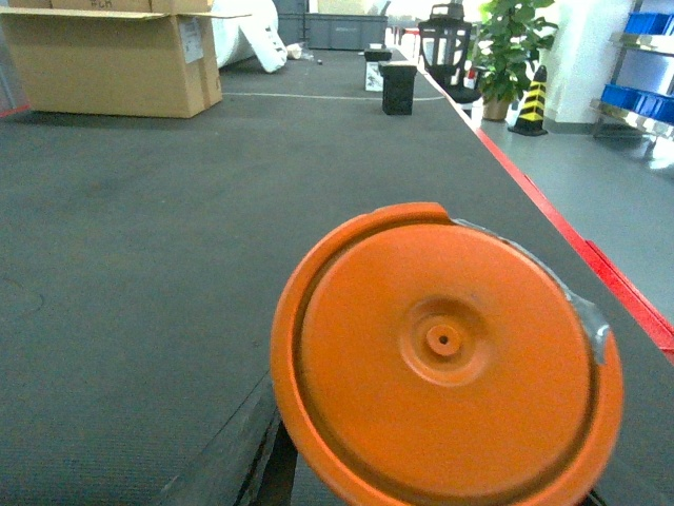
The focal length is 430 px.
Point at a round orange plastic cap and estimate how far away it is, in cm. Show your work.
Position in the image: (438, 378)
Edges: (272, 354), (617, 354)
Span in the image = 617 − 272 = 345 px
Actual span ≈ 5.4 cm
Depth = focal length × actual span ÷ span in the image = 430 × 5.4 ÷ 345 = 6.7 cm
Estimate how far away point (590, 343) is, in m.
0.07
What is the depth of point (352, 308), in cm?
6.6
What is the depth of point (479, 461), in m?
0.06
